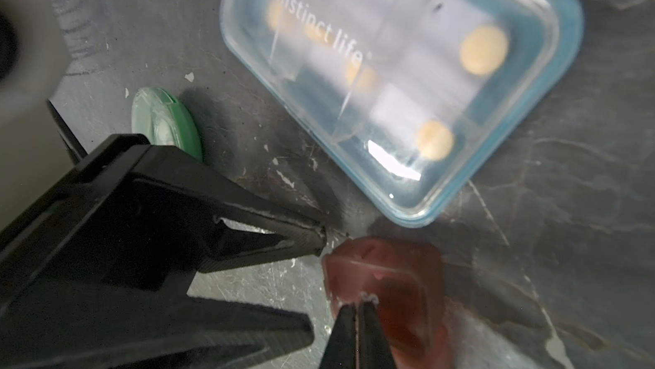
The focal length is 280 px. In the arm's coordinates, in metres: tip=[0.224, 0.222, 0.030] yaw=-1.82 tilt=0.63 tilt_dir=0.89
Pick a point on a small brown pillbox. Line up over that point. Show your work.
Small brown pillbox: at (391, 289)
Where the gripper would land: (393, 275)
Error right in the picture ≈ 0.010 m
Error up in the picture ≈ 0.011 m, after correcting for the viewing angle (in raw pixels, the point is below the landing spot)
Picture right, in the arm's axes = (cos(yaw), sin(yaw)) = (cos(-1.82), sin(-1.82)) = (-0.247, -0.969)
Picture up, in the arm's axes = (-sin(yaw), cos(yaw)) = (0.969, -0.247)
Move = error right × picture right + error up × picture up = 0.010 × (-0.247, -0.969) + 0.011 × (0.969, -0.247) = (0.008, -0.012) m
Target = tip + move = (0.224, 0.222) + (0.008, -0.012) = (0.232, 0.210) m
Length of the move = √(0.008² + (-0.012)²) = 0.014 m
Lined up to begin with (within 0.02 m)? 0.014 < 0.02, so yes
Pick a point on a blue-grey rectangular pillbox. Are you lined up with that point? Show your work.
Blue-grey rectangular pillbox: at (396, 73)
Where the gripper would land: (393, 275)
Error right in the picture ≈ 0.004 m
Error up in the picture ≈ 0.075 m
Picture right, in the arm's axes = (cos(yaw), sin(yaw)) = (cos(-1.82), sin(-1.82)) = (-0.247, -0.969)
Picture up, in the arm's axes = (-sin(yaw), cos(yaw)) = (0.969, -0.247)
Move = error right × picture right + error up × picture up = 0.004 × (-0.247, -0.969) + 0.075 × (0.969, -0.247) = (0.072, -0.022) m
Target = tip + move = (0.224, 0.222) + (0.072, -0.022) = (0.296, 0.200) m
Length of the move = √(0.072² + (-0.022)²) = 0.075 m
Lined up (within 0.02 m)? 0.075 ≥ 0.02, so no
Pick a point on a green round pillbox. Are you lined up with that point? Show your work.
Green round pillbox: at (168, 120)
Where the gripper would land: (393, 275)
Error right in the picture ≈ -0.145 m
Error up in the picture ≈ 0.054 m
Picture right, in the arm's axes = (cos(yaw), sin(yaw)) = (cos(-1.82), sin(-1.82)) = (-0.247, -0.969)
Picture up, in the arm's axes = (-sin(yaw), cos(yaw)) = (0.969, -0.247)
Move = error right × picture right + error up × picture up = -0.145 × (-0.247, -0.969) + 0.054 × (0.969, -0.247) = (0.088, 0.127) m
Target = tip + move = (0.224, 0.222) + (0.088, 0.127) = (0.312, 0.349) m
Length of the move = √(0.088² + 0.127²) = 0.155 m
Lined up (within 0.02 m)? 0.155 ≥ 0.02, so no
